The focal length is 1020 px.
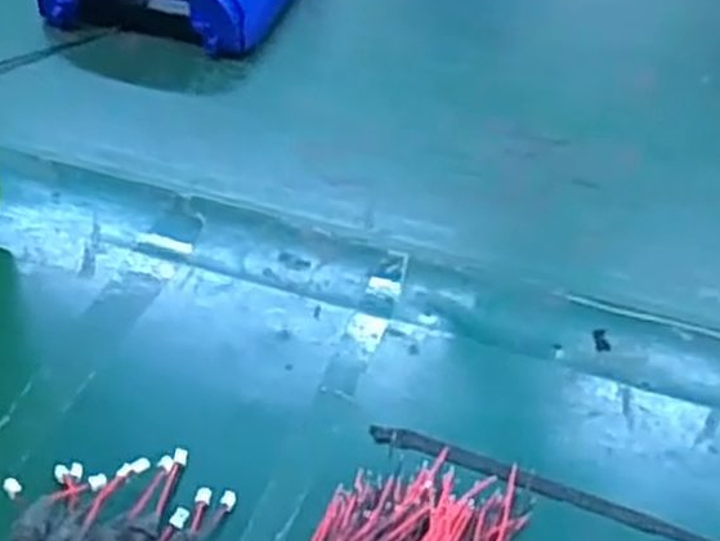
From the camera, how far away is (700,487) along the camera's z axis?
465 millimetres

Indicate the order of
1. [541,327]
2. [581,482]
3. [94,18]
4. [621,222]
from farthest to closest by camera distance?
[94,18], [621,222], [541,327], [581,482]

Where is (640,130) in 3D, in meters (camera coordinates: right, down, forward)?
(0.175, -0.087, 0.660)

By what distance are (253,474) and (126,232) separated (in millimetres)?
182

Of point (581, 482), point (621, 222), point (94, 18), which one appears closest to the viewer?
point (581, 482)

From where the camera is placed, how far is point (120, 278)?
1.780 feet

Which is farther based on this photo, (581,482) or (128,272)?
(128,272)

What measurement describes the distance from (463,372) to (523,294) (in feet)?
0.22

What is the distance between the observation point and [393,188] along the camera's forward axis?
619 mm

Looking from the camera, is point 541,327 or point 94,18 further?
point 94,18

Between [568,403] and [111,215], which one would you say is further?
[111,215]

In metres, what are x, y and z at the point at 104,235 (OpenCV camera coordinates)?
(-0.144, -0.020, 0.564)

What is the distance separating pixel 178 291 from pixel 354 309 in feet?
0.31

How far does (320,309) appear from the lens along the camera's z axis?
53.3cm

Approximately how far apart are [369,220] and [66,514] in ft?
0.85

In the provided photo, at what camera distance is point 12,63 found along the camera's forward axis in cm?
69.0

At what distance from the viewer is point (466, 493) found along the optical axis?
0.44 metres

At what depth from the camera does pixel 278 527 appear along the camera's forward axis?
0.43 metres

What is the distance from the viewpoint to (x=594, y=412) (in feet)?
1.62

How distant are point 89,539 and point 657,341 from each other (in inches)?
11.60

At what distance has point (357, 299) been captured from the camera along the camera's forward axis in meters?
0.54

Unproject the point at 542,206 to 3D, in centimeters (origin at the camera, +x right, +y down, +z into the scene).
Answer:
(10.7, -3.7, 61.2)

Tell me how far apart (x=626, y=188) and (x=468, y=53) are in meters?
0.19
